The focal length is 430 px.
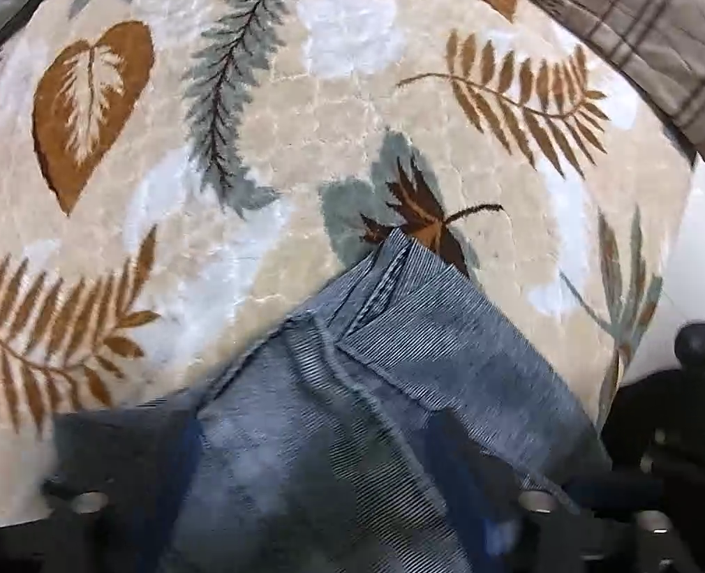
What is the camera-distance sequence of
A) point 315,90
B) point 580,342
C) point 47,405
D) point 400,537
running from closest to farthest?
point 400,537 < point 47,405 < point 580,342 < point 315,90

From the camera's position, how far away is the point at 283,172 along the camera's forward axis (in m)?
0.255

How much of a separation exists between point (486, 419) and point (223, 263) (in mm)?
166

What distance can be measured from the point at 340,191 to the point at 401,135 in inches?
2.31

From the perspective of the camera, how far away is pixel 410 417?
0.202m

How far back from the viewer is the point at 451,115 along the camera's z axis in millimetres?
275

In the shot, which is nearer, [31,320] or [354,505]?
[354,505]

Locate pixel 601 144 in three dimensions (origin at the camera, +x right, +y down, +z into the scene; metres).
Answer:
(0.196, -0.112, 0.284)

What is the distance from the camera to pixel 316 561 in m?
0.179

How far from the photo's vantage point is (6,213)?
23.1 centimetres

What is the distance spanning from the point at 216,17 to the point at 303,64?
93mm

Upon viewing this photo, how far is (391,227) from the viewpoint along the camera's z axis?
252 mm

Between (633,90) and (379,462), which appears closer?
(379,462)

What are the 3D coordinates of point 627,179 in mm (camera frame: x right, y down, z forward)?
(218, -86, 282)

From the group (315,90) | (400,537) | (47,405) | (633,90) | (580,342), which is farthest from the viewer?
(633,90)

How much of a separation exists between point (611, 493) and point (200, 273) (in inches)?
10.19

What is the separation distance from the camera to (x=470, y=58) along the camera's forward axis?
291 mm

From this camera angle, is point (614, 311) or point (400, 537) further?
point (614, 311)

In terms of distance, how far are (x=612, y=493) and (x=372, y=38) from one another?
13.27 inches

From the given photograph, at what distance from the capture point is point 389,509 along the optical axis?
18.8 cm

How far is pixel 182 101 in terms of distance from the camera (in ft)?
0.864

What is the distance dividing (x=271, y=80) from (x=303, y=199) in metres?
0.099

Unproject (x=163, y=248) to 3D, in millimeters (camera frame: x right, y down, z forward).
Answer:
(-111, -23, 236)
